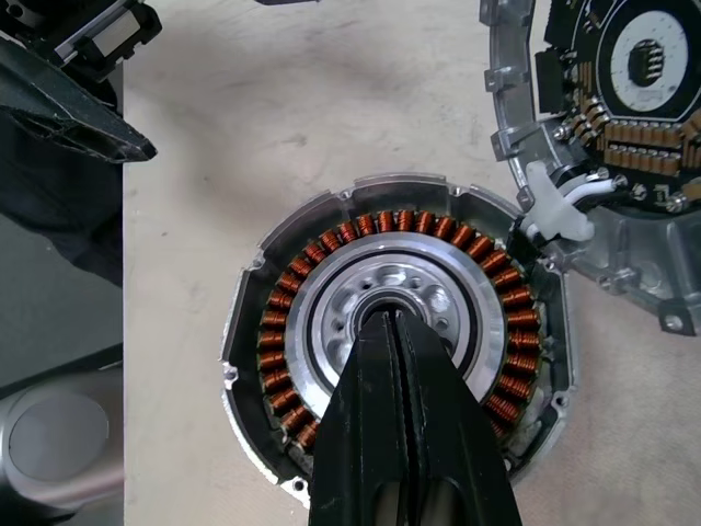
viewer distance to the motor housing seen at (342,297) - 10.8 centimetres
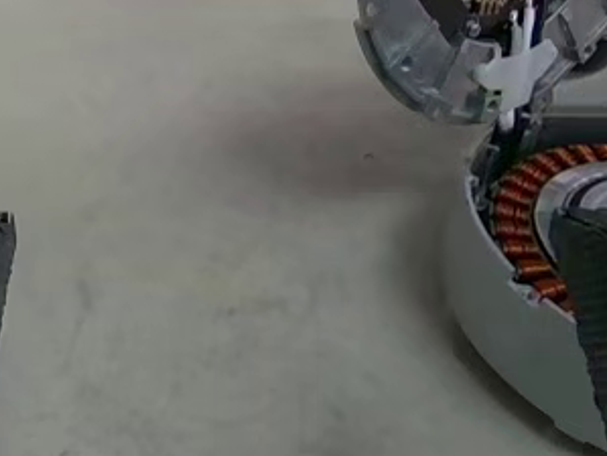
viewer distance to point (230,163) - 21.0 centimetres
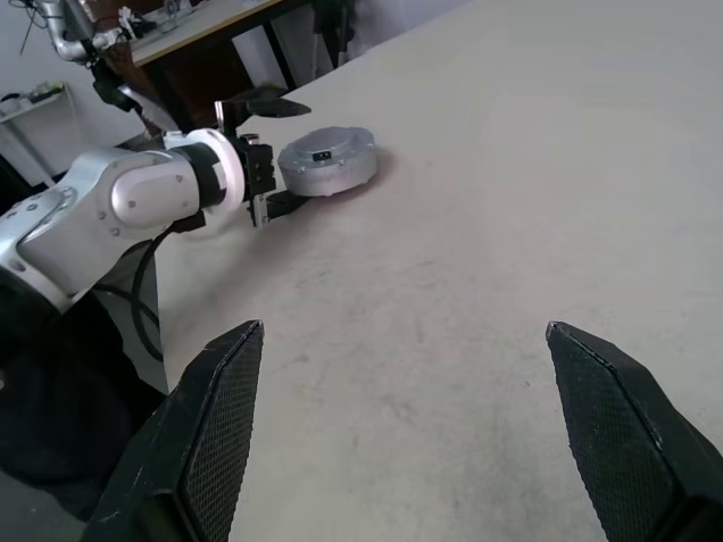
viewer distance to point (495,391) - 21.1 centimetres
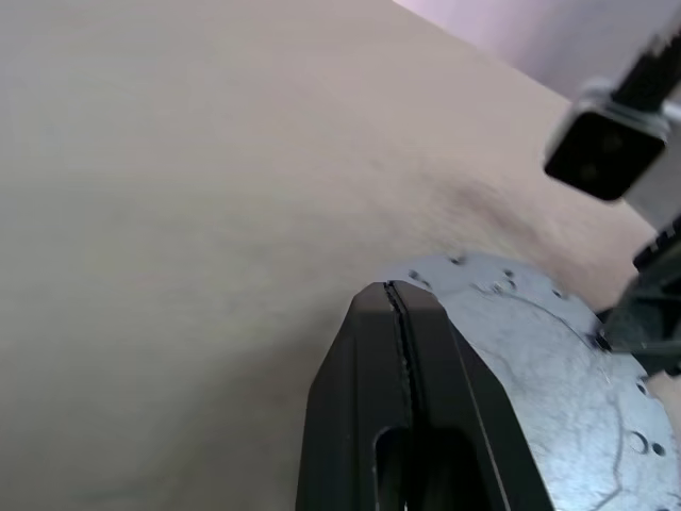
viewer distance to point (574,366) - 11.1 centimetres
